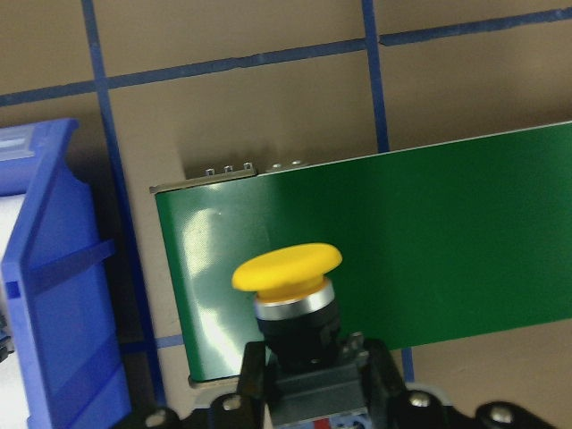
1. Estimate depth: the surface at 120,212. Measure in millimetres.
About 378 millimetres
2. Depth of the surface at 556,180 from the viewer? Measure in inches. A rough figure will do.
About 12 inches
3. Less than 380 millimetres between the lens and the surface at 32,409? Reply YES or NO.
YES
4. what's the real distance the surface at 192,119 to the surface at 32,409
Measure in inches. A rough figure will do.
About 10 inches
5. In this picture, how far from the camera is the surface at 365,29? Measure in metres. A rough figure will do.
About 0.36 metres
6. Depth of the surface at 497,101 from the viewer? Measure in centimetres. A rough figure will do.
About 37 centimetres
